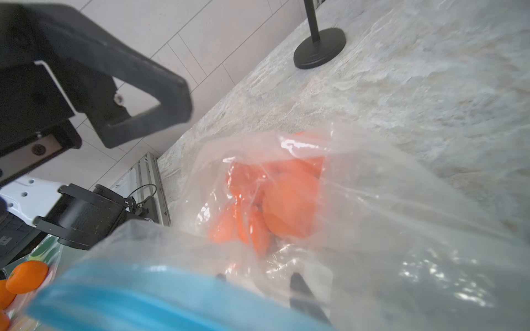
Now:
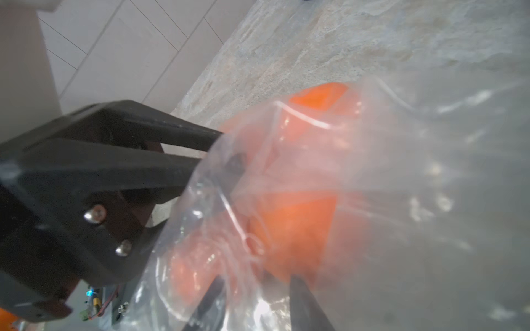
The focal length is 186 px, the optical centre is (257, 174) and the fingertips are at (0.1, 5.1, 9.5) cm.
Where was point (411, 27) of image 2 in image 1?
[360, 102]
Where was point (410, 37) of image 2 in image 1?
[359, 108]
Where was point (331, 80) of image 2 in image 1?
[313, 125]
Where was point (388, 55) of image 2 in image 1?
[346, 116]
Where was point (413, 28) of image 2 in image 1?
[361, 103]
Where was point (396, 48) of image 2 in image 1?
[351, 112]
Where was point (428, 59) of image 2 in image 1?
[367, 122]
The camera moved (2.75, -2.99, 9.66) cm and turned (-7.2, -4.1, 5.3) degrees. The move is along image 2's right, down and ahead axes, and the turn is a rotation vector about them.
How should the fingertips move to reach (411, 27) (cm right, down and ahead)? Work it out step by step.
Same point in image 1: (360, 102)
Lens distortion: small
Without the rotation = (360, 102) rotated by (7.2, 4.1, -5.3) degrees = (376, 58)
Shift in x = 376 - 411 = -35 px
Pixels from centre = 376 - 257 = 119 px
Depth = (focal length · move right - pixels from centre · move ahead) / shift = (186 · 2.75 - 119 · 9.66) / (-35) = (511.5 - 1149.54) / (-35) = -638.04 / (-35) = 18.2 cm
Right of the camera ≈ 15.1 cm
Down from the camera ≈ -13.5 cm
Offset = (right, down, depth) - fingertips = (15.1, -13.5, 18.2) - (0.1, 5.1, 9.5) = (15.0, -18.6, 8.7) cm
Between the fingers? no
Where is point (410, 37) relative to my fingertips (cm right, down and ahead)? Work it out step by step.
Same point in image 1: (359, 108)
Lens distortion: small
Without the rotation = (359, 108) rotated by (7.2, 4.1, -5.3) degrees = (375, 66)
Shift in x = 375 - 410 = -35 px
Pixels from centre = 375 - 257 = 118 px
Depth = (focal length · move right - pixels from centre · move ahead) / shift = (186 · 2.75 - 118 · 9.66) / (-35) = (511.5 - 1139.88) / (-35) = -628.38 / (-35) = 18.0 cm
Right of the camera ≈ 14.9 cm
Down from the camera ≈ -12.4 cm
Offset = (right, down, depth) - fingertips = (14.9, -12.4, 18.0) - (0.1, 5.1, 9.5) = (14.8, -17.5, 8.5) cm
Between the fingers? no
